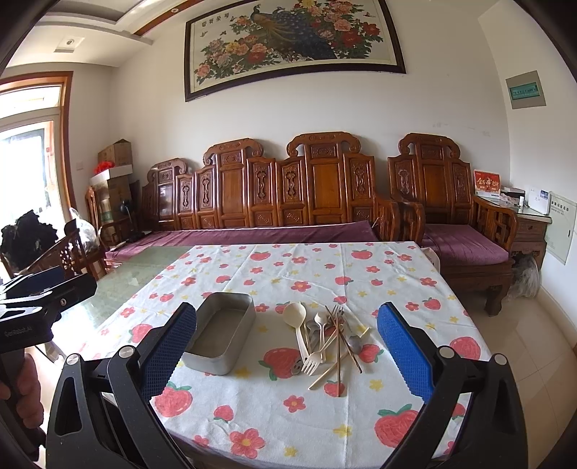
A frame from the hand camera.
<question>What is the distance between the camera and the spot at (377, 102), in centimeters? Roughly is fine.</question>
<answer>~126 cm.</answer>
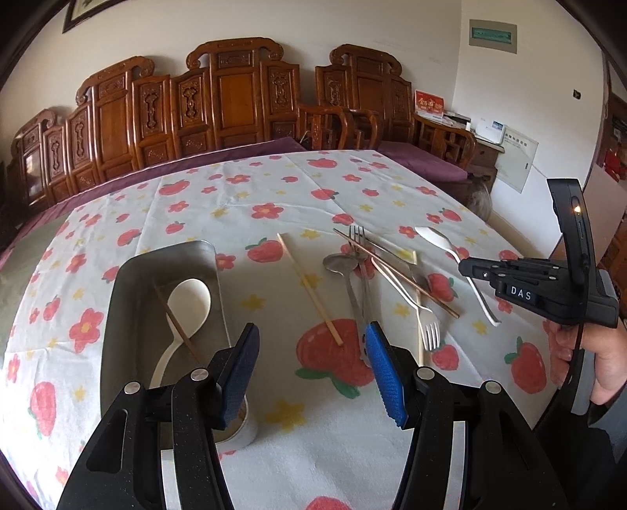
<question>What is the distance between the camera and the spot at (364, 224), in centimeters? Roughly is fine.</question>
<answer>~38 cm.</answer>
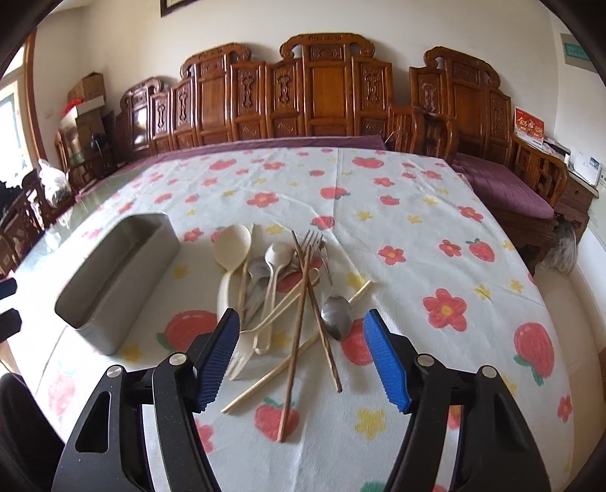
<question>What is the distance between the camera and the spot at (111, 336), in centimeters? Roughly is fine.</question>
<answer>~18 cm.</answer>
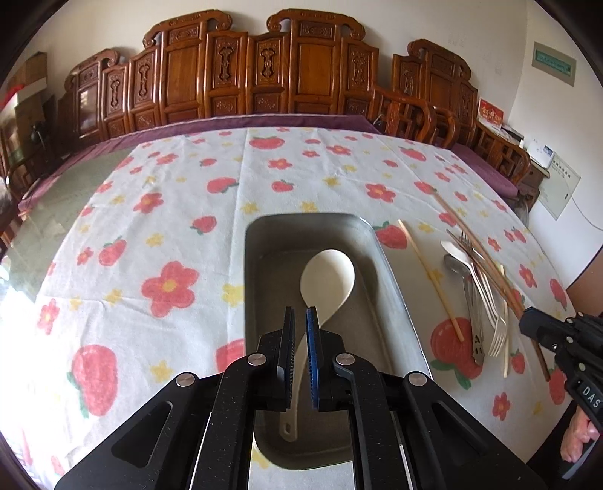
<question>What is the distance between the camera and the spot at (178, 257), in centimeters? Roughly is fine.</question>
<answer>~24 cm.</answer>
